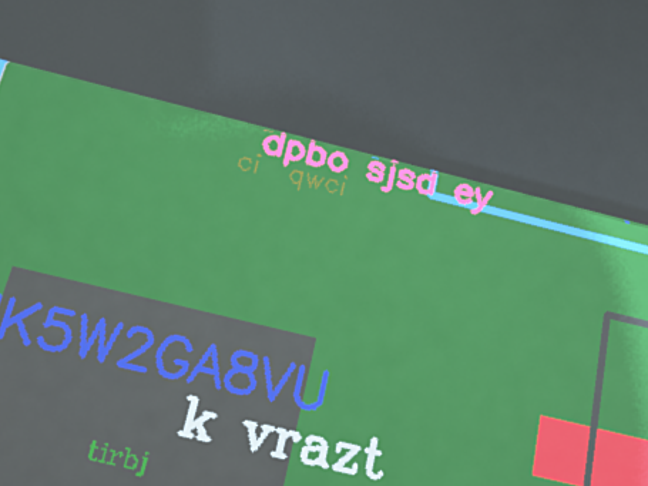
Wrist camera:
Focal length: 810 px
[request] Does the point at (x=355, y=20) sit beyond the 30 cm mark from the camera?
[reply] no
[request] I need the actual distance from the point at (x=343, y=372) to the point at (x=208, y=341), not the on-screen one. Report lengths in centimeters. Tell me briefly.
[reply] Taking depth into account, the point at (x=343, y=372) and the point at (x=208, y=341) are 1.9 cm apart.
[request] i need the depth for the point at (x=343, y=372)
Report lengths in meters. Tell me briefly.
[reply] Along the camera's viewing axis, the point at (x=343, y=372) is 0.111 m out.
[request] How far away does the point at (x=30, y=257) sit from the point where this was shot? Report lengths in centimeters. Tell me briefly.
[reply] The depth of the point at (x=30, y=257) is 11.0 cm.
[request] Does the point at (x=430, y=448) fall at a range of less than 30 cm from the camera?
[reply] yes
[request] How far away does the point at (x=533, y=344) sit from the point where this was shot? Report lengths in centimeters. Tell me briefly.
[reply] The estimated depth of the point at (x=533, y=344) from the camera is 11.5 cm.
